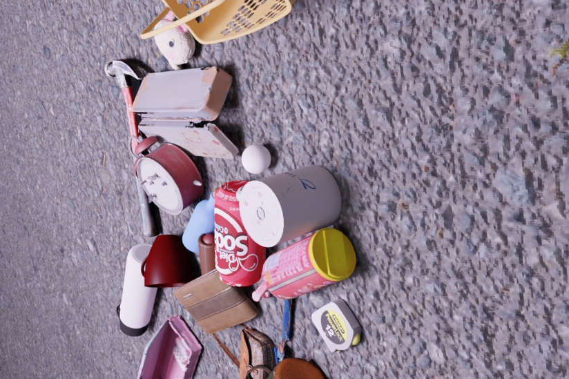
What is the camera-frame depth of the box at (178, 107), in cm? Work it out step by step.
Opposite edges: (141, 81), (238, 153)
True size across the line of sight ~ 18.8 cm
Apparent size = sqrt((238 - 141)**2 + (153 - 81)**2) = 121 px
Focal length ~ 630 px
Distance = focal length * true size / apparent size = 630 * 18.8 / 121 = 97.9 cm
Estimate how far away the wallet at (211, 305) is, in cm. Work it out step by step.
Opposite edges: (199, 276), (238, 324)
True size across the line of sight ~ 10.0 cm
Apparent size = sqrt((238 - 199)**2 + (324 - 276)**2) = 62 px
Distance = focal length * true size / apparent size = 630 * 10.0 / 62 = 101.6 cm
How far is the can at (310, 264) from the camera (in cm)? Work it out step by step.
Opposite edges: (252, 294), (356, 254)
True size across the line of sight ~ 14.3 cm
Apparent size = sqrt((356 - 252)**2 + (294 - 254)**2) = 111 px
Distance = focal length * true size / apparent size = 630 * 14.3 / 111 = 81.2 cm
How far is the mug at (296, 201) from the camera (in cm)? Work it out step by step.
Opposite edges: (241, 220), (339, 187)
True size across the line of sight ~ 13.1 cm
Apparent size = sqrt((339 - 241)**2 + (220 - 187)**2) = 103 px
Distance = focal length * true size / apparent size = 630 * 13.1 / 103 = 80.1 cm
